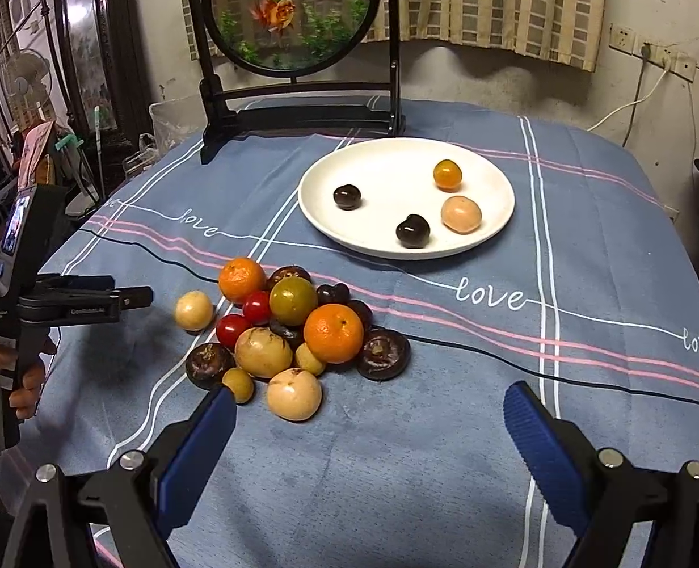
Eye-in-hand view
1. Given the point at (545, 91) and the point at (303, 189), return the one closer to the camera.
point at (303, 189)
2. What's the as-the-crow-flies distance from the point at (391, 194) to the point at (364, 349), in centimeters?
23.4
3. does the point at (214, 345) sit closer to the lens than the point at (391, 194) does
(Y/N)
Y
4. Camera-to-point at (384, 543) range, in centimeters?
17.6
